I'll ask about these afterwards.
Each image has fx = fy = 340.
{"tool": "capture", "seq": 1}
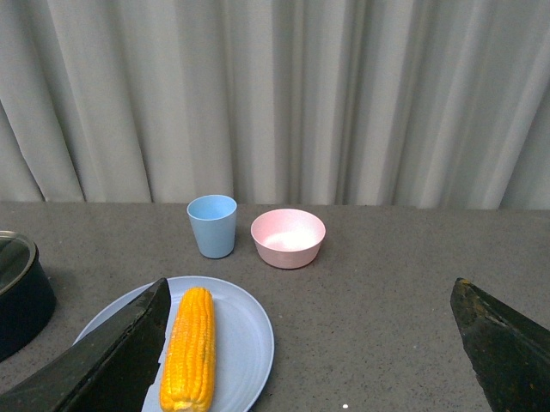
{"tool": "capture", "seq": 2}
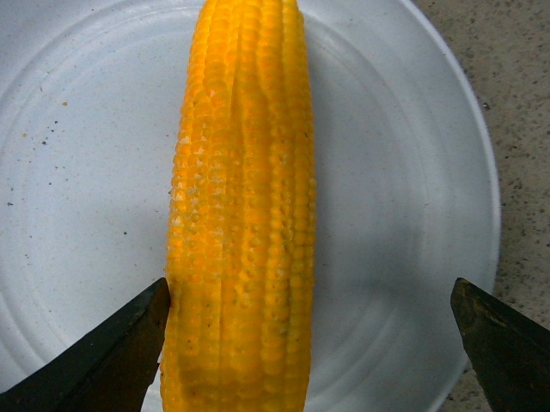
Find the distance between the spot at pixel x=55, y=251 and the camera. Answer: Approximately 14.2 centimeters
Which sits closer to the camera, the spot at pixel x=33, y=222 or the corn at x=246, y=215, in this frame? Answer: The corn at x=246, y=215
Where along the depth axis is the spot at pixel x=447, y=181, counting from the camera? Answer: Approximately 13.4 centimeters
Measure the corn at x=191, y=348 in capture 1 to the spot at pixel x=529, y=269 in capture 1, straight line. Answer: Approximately 52.1 centimeters
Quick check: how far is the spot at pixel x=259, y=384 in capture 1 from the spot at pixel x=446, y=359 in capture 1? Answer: Approximately 22.0 centimeters
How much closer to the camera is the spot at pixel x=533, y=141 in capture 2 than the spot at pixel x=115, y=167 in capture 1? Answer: 51.8 centimeters
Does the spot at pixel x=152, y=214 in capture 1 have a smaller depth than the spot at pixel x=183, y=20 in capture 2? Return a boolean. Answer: False
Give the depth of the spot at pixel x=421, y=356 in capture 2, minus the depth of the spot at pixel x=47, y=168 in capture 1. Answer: -53.6 centimeters
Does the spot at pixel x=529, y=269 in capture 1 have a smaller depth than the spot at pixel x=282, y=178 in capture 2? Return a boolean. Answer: False
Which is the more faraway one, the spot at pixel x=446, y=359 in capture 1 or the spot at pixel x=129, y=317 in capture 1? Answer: The spot at pixel x=446, y=359 in capture 1
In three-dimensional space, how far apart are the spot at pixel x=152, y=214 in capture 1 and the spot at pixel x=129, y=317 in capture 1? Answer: Approximately 63.1 centimeters
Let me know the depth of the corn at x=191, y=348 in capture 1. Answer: Approximately 35.3 centimeters
